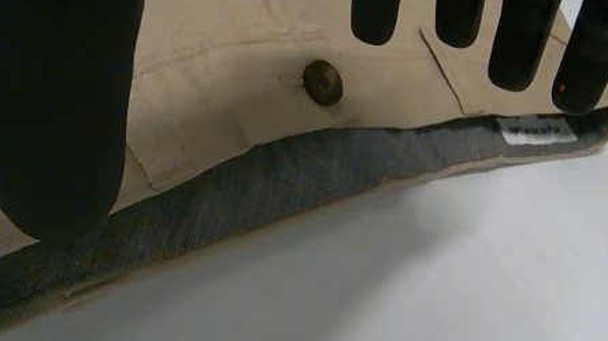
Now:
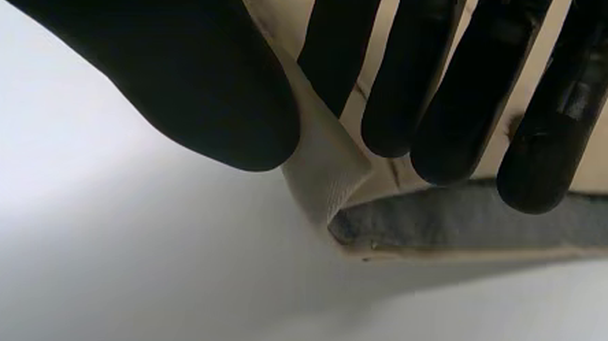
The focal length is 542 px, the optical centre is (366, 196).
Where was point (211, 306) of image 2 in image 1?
out of view
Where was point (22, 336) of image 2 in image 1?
out of view
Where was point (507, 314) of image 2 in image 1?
out of view
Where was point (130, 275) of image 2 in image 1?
out of view
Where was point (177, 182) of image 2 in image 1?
out of view
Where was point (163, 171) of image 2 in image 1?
out of view
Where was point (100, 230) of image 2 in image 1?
out of view
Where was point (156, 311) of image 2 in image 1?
out of view
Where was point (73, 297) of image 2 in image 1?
out of view
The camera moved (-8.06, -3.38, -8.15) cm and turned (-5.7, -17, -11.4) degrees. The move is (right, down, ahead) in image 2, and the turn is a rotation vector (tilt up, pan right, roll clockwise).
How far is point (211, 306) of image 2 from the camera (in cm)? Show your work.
Match in image 1: out of view, so can't triangulate
Depth ≈ 19.6 cm
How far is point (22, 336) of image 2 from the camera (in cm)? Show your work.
Match in image 1: out of view, so can't triangulate
Depth ≈ 17.4 cm
